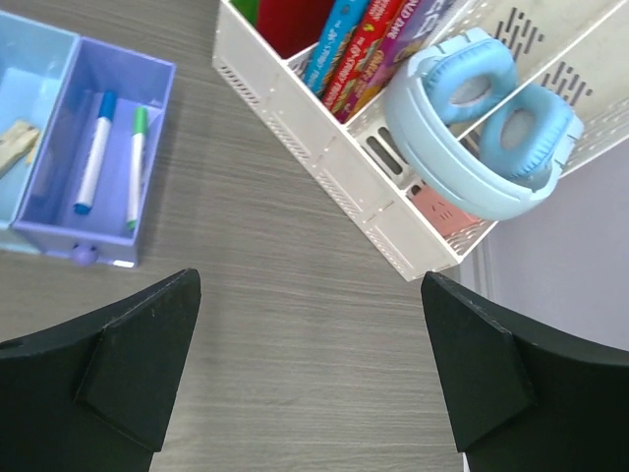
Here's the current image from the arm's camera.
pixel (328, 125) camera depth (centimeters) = 35.5
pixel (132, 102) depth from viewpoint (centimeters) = 37.8
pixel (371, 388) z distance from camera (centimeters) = 37.7
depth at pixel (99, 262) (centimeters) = 33.0
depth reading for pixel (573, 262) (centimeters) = 42.2
